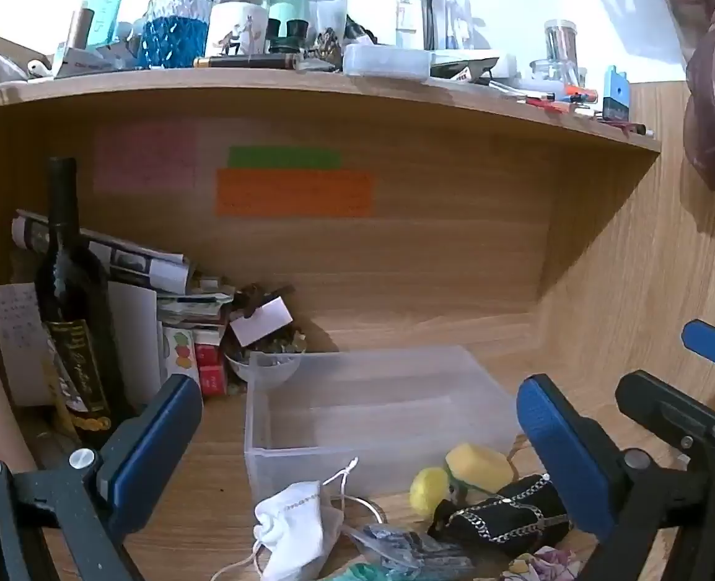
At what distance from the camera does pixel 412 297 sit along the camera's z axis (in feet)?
1.85

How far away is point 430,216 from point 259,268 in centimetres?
25.1

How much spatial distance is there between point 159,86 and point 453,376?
1.474 feet

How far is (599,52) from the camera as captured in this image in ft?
1.30

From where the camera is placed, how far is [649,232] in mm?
388

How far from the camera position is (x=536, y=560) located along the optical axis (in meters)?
0.21

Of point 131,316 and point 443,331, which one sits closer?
point 131,316

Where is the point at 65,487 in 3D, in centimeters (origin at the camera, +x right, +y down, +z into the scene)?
(-5.8, 4.0, 5.2)

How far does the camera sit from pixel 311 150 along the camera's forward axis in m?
0.46

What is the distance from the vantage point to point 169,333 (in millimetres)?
377

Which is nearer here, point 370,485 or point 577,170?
point 370,485

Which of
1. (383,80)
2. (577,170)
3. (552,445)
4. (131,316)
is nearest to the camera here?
(552,445)

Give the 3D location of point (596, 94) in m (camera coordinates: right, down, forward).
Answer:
(0.270, -0.218, 0.325)

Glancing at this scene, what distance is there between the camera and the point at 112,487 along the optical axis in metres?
0.06

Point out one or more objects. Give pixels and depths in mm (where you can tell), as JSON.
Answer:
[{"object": "clear plastic bin", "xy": [378, 415]}, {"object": "wooden desk", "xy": [638, 316], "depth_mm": 418}]

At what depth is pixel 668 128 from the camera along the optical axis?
324 millimetres

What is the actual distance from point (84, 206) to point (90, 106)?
201mm

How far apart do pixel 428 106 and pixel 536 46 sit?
0.36m
